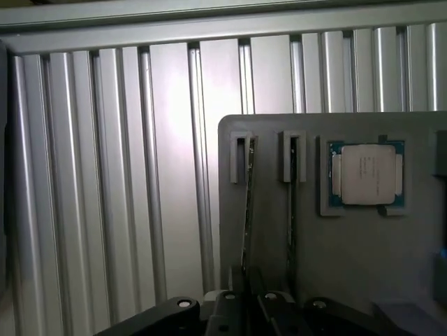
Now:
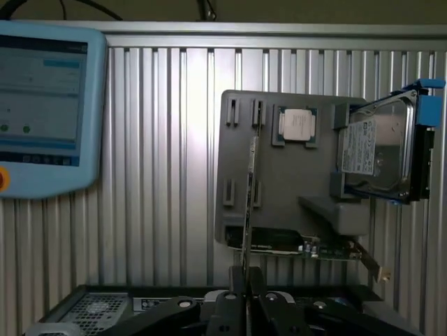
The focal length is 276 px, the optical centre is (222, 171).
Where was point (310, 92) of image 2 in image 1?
[384, 107]
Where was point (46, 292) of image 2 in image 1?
out of view
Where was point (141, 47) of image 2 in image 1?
[69, 51]
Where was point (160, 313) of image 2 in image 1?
on the gripper
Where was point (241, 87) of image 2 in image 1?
[253, 108]
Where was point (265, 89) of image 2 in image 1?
[299, 108]
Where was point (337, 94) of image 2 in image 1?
[436, 107]
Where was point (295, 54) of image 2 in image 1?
[350, 37]
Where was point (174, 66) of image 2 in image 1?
[130, 77]
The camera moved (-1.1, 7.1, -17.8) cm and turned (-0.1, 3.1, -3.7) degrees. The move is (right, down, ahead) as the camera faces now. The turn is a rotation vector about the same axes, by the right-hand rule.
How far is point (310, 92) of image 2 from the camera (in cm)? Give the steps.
Match in image 1: (384, 107)
Lens distortion: small
Corrected for the turn = (384, 107) rotated by (0.1, -3.1, 3.7) degrees = (368, 118)
Disparity in x = 368 - 310 = 58 px
Pixels from centre = 368 - 222 = 146 px
Depth = (focal length * move right - pixels from centre * move ahead) / disparity = (276 * (-1.1) - 146 * (-17.8)) / 58 = (-303.6 - (-2598.8)) / 58 = 2295.2 / 58 = 39.6 cm
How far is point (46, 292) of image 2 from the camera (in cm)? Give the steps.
Match in image 1: out of view, so can't triangulate
Depth by eye ~ 39.9 cm
